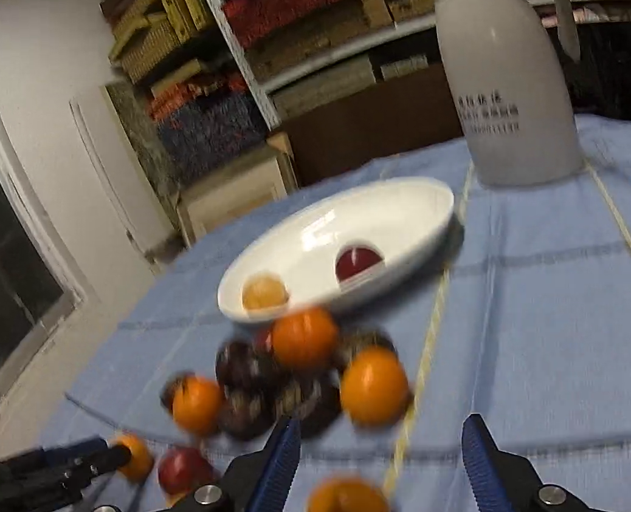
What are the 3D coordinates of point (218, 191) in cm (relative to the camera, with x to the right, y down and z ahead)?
(-40.6, -27.6, 151.7)

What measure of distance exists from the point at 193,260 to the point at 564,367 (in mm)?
685

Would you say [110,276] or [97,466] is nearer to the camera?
[97,466]

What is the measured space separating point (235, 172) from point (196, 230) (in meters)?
0.344

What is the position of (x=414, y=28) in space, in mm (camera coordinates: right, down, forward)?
(269, -745, 1013)

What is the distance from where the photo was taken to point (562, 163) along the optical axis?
0.338 meters

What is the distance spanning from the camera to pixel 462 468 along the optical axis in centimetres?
14.2

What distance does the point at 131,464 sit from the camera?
0.236m

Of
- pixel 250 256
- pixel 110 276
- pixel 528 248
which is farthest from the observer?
pixel 110 276

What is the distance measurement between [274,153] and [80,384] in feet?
3.428

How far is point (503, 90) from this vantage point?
324mm

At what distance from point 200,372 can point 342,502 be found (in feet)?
0.814

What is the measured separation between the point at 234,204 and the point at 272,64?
574 millimetres

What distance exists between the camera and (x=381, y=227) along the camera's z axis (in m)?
0.414

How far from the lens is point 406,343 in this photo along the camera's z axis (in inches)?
9.49

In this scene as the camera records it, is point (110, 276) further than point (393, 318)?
Yes

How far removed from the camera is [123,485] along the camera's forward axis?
0.247m

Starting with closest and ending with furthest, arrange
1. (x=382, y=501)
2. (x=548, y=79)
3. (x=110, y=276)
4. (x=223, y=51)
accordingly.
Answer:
1. (x=382, y=501)
2. (x=548, y=79)
3. (x=110, y=276)
4. (x=223, y=51)

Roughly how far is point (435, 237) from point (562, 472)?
0.200 meters

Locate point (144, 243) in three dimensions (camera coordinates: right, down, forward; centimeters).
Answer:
(-76.9, -8.6, 156.2)

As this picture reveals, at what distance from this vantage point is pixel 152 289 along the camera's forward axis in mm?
710

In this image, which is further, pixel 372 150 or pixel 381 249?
pixel 372 150

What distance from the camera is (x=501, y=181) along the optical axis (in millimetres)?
383
